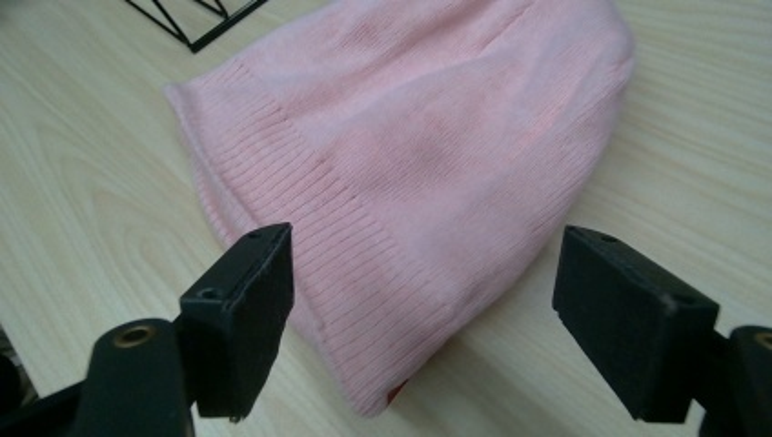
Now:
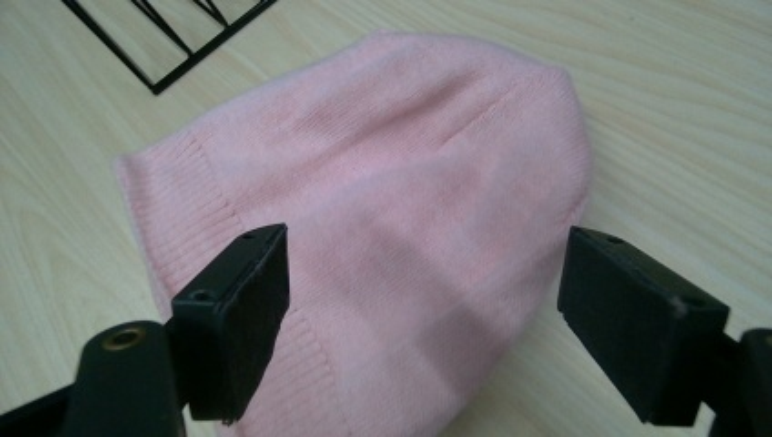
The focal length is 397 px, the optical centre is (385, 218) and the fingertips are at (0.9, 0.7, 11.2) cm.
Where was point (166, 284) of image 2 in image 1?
[223, 179]
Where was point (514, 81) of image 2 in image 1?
out of view
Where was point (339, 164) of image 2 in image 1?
[384, 75]
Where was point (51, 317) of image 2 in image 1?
[95, 245]
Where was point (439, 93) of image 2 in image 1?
[476, 1]
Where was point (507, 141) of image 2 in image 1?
[543, 38]
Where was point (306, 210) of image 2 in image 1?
[355, 114]
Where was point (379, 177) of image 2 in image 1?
[422, 80]
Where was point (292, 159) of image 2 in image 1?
[340, 69]
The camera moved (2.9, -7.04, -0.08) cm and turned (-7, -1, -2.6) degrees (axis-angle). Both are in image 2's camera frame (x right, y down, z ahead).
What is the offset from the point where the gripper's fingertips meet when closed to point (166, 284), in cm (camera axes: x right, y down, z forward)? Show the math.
In image 1: (223, 179)
Lens distortion: small
With the camera's turn undone = (223, 179) rotated by (7, 1, 2.6) degrees = (231, 122)
Shift in y = 122 - 284 = -162 px
Pixels from centre = 122 - 218 = -96 px
Depth = (focal length * move down - pixels from centre * move ahead) / shift = (397 * (-7.04) - (-96) * (-0.08)) / (-162) = (-2794.88 - 7.68) / (-162) = -2802.56 / (-162) = 17.3 cm
Right of the camera = (x - centre x) * depth / focal length = (166 - 385) * 17.3 / 397 = -9.5 cm
Down from the camera = (y - centre y) * depth / focal length = (284 - 218) * 17.3 / 397 = 2.9 cm
Offset = (right, down, depth) - fingertips = (-9.5, 2.9, 17.3) - (0.9, 0.7, 11.2) = (-10.4, 2.2, 6.1) cm
Between the fingers? no
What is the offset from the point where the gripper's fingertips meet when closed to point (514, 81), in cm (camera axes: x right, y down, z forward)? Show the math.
In image 1: out of view, so can't triangulate
Depth by eye ~ 17.3 cm
Right of the camera = (x - centre x) * depth / focal length = (514 - 385) * 17.3 / 397 = 5.6 cm
Down from the camera = (y - centre y) * depth / focal length = (81 - 218) * 17.3 / 397 = -6.0 cm
Offset = (right, down, depth) - fingertips = (5.6, -6.0, 17.3) - (0.9, 0.7, 11.2) = (4.7, -6.7, 6.1) cm
Between the fingers? no
